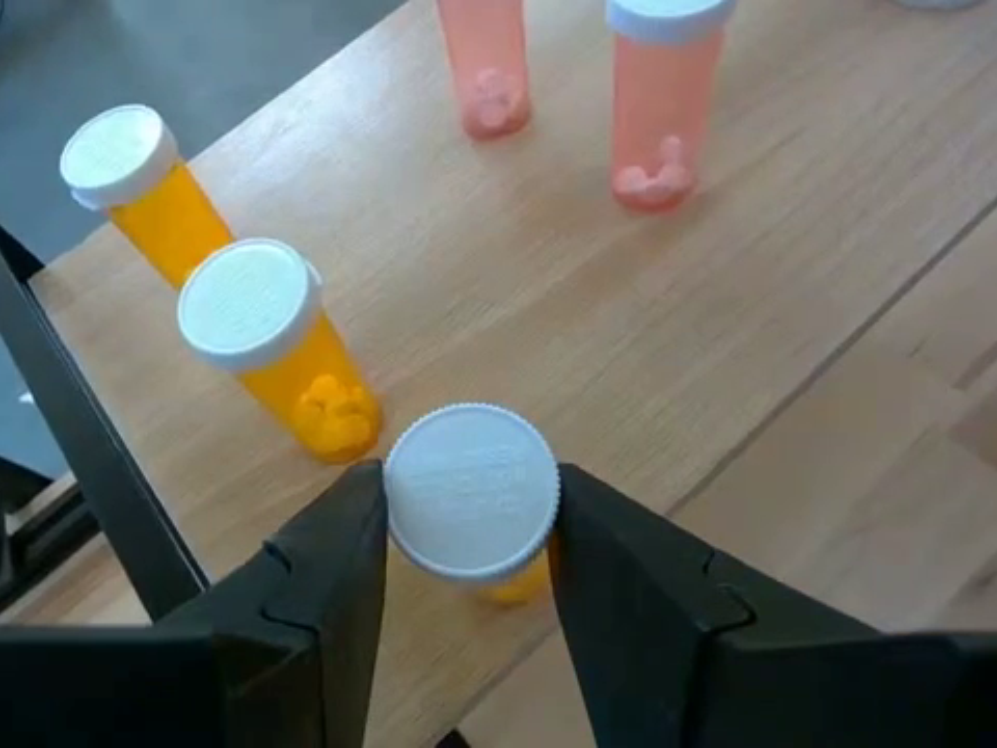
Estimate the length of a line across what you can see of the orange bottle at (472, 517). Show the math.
True size: about 2.8 cm
Opposite edges: (472, 404), (472, 589)
Apparent size = 589 - 404 = 185 px
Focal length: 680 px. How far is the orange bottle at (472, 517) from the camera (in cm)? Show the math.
Depth = focal length * true size / apparent size = 680 * 2.8 / 185 = 10.3 cm
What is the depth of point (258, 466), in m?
0.179
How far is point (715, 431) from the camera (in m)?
0.156
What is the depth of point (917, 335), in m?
0.297
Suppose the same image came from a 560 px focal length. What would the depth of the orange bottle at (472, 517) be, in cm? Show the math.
Depth = focal length * true size / apparent size = 560 * 2.8 / 185 = 8.5 cm
